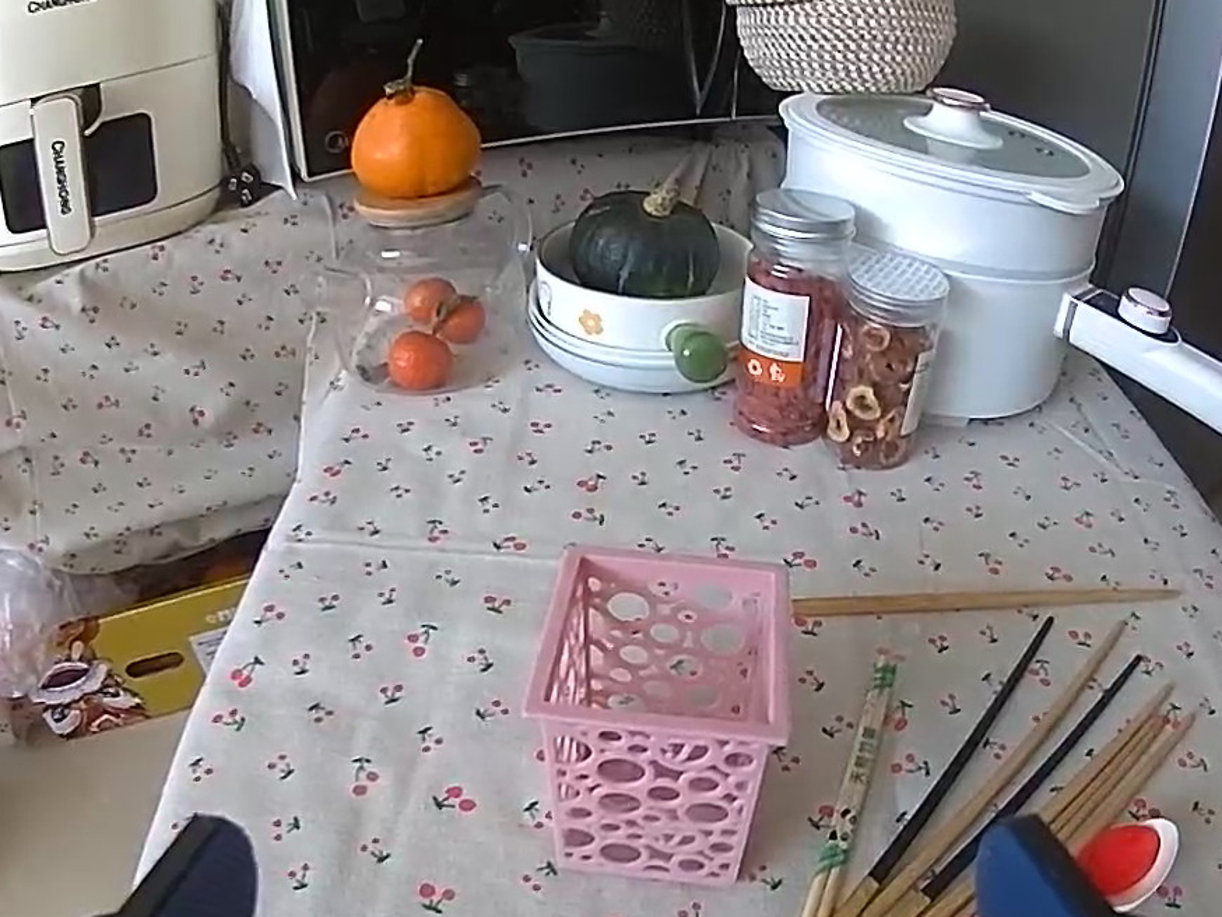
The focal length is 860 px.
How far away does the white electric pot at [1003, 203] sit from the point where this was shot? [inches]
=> 16.2 inches
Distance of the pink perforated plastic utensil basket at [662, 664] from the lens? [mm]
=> 322 millimetres
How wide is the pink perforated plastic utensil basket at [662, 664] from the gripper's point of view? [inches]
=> 2.9 inches
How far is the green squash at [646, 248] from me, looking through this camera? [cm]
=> 50.9 centimetres
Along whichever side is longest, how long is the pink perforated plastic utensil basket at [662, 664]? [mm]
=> 116 millimetres
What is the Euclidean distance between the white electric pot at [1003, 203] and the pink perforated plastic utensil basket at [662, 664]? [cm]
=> 32.5 centimetres
